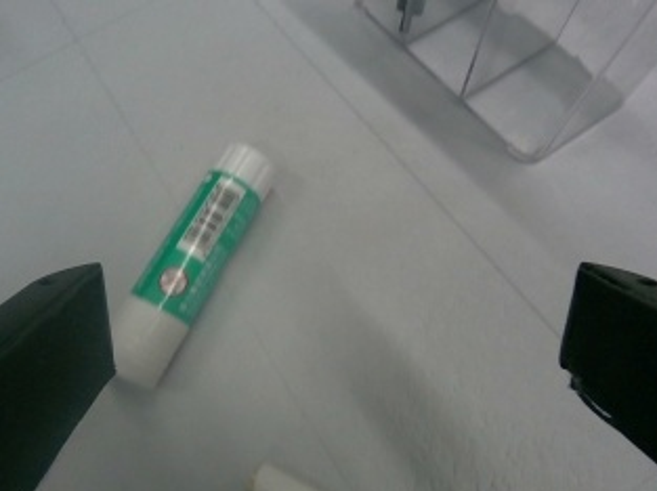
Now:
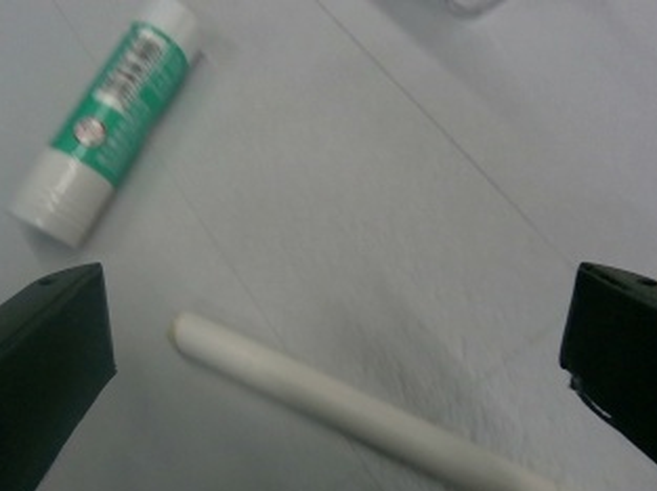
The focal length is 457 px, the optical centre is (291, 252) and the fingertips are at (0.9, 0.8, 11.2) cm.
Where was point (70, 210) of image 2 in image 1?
[151, 358]
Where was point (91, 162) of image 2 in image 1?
[173, 310]
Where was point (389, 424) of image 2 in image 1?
out of view
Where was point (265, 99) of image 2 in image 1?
[333, 238]
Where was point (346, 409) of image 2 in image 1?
out of view
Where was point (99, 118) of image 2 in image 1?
[183, 268]
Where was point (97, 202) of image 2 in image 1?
[174, 345]
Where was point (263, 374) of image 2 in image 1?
out of view
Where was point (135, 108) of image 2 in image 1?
[213, 254]
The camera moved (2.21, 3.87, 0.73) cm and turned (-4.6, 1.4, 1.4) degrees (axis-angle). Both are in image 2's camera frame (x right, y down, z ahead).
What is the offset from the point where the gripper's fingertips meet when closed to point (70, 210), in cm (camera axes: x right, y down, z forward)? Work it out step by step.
In image 1: (151, 358)
Lens distortion: small
Corrected for the turn = (151, 358) rotated by (4.6, -1.4, -1.4) degrees = (143, 324)
Disparity in y = 324 - 210 = 114 px
Pixels from centre = 324 - 252 = 72 px
Depth = (focal length * move down - pixels from centre * move ahead) / disparity = (457 * 3.87 - 72 * 0.73) / 114 = (1768.59 - 52.56) / 114 = 1716.03 / 114 = 15.1 cm
Right of the camera = (x - centre x) * depth / focal length = (70 - 291) * 15.1 / 457 = -7.3 cm
Down from the camera = (y - centre y) * depth / focal length = (210 - 252) * 15.1 / 457 = -1.4 cm
From the fingertips = (right, down, depth) - fingertips = (-7.3, -1.4, 15.1) - (0.9, 0.8, 11.2) = (-8.2, -2.2, 3.9) cm
Between the fingers? no
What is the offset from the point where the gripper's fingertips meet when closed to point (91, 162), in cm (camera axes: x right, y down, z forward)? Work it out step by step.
In image 1: (173, 310)
Lens distortion: small
Corrected for the turn = (173, 310) rotated by (4.6, -1.4, -1.4) degrees = (163, 276)
Disparity in y = 276 - 162 = 114 px
Pixels from centre = 276 - 252 = 24 px
Depth = (focal length * move down - pixels from centre * move ahead) / disparity = (457 * 3.87 - 24 * 0.73) / 114 = (1768.59 - 17.52) / 114 = 1751.07 / 114 = 15.4 cm
Right of the camera = (x - centre x) * depth / focal length = (91 - 291) * 15.4 / 457 = -6.7 cm
Down from the camera = (y - centre y) * depth / focal length = (162 - 252) * 15.4 / 457 = -3.0 cm
From the fingertips = (right, down, depth) - fingertips = (-6.7, -3.0, 15.4) - (0.9, 0.8, 11.2) = (-7.6, -3.8, 4.2) cm
Between the fingers? no
